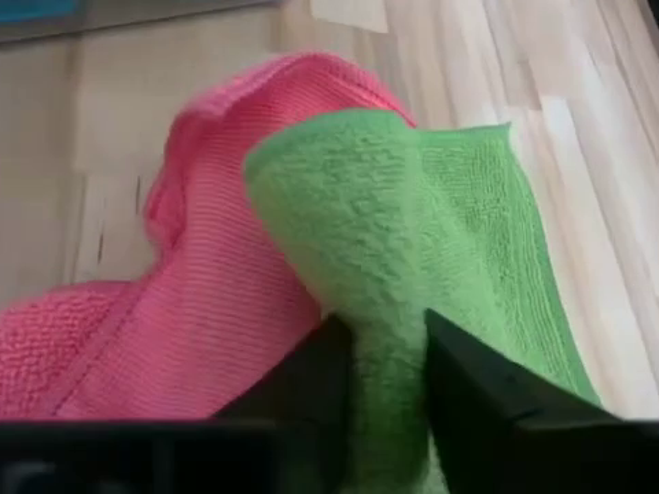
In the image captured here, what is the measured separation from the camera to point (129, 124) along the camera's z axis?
162 millimetres

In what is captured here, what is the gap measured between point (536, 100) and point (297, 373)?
9.75 inches

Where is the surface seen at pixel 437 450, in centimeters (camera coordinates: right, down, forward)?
(2.1, 4.0, 8.6)

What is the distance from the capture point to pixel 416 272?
90 millimetres

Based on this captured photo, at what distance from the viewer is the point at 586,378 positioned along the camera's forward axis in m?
0.195

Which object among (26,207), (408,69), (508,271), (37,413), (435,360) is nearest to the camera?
(435,360)

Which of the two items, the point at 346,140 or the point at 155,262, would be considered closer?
the point at 346,140

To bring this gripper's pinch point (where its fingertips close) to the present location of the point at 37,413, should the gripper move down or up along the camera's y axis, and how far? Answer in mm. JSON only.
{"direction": "down", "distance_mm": 24}

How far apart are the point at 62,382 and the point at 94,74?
0.357 ft

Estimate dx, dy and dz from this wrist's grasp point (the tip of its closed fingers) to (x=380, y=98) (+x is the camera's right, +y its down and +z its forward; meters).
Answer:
(0.002, -0.066, 0.032)

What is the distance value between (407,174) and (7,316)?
11.5 cm

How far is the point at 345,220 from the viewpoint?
0.288ft

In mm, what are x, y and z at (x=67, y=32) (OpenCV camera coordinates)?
(-95, -79, 165)

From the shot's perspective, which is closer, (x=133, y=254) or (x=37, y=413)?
(x=37, y=413)

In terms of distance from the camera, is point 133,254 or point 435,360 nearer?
point 435,360

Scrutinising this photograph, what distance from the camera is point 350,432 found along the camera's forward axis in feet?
0.255

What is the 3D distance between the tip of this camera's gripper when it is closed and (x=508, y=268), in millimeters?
109

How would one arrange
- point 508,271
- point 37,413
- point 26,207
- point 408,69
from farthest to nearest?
point 408,69 > point 508,271 > point 26,207 > point 37,413

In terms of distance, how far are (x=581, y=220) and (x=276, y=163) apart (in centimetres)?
20.5

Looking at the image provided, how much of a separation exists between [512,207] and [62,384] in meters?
0.191

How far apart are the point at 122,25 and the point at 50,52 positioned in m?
0.029

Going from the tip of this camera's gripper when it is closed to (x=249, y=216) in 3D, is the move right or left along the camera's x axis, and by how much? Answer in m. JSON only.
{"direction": "left", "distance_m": 0.036}

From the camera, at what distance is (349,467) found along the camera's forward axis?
7.7 cm

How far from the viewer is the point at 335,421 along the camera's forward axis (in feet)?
0.216

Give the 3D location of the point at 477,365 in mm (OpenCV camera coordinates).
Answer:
(25, 20, 75)

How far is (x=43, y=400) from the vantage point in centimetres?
11.9

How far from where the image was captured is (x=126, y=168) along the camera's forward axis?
0.157m
